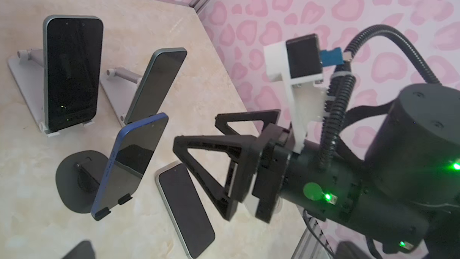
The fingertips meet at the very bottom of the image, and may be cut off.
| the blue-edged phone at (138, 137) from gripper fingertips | 20 cm |
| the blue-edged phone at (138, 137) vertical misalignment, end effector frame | Down: 6 cm |
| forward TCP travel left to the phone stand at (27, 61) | 30 cm |
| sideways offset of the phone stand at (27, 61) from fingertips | Left: 27 cm |
